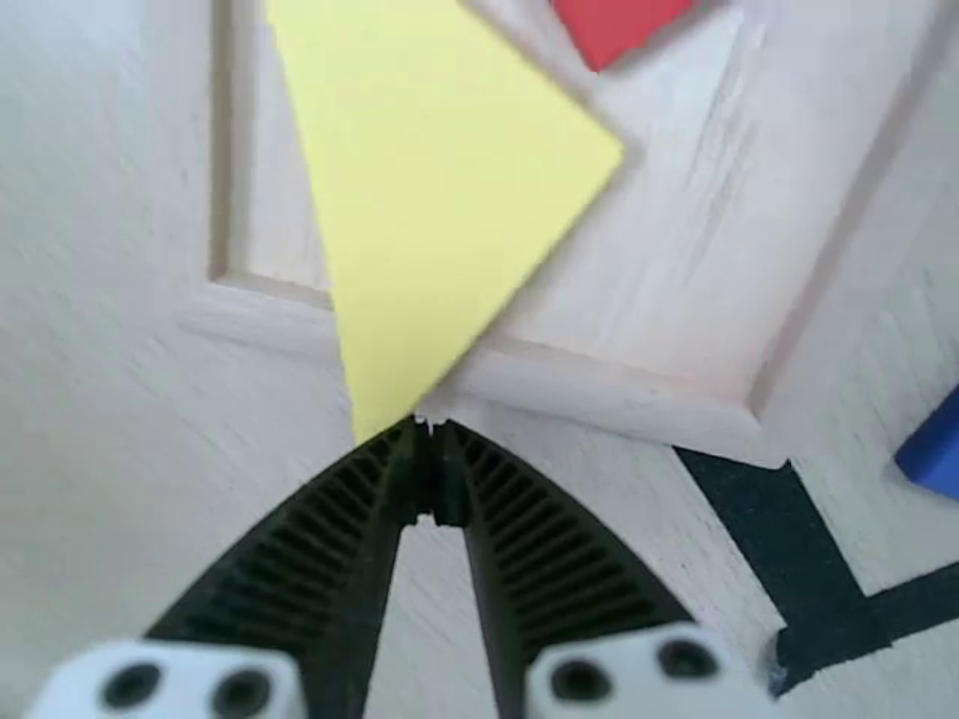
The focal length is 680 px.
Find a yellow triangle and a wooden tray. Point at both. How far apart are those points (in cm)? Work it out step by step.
Yellow triangle: pixel (454, 164), depth: about 11.3 cm
Wooden tray: pixel (691, 315), depth: about 12.6 cm
Gap across the image: about 5.0 cm
Depth gap = 12.6 - 11.3 = 1.3 cm
Total distance = sqrt(gap across the image^2 + depth gap^2) = sqrt(5.0^2 + 1.3^2) = 5.2 cm
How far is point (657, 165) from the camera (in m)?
0.113
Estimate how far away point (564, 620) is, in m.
0.083
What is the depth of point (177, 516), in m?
0.153
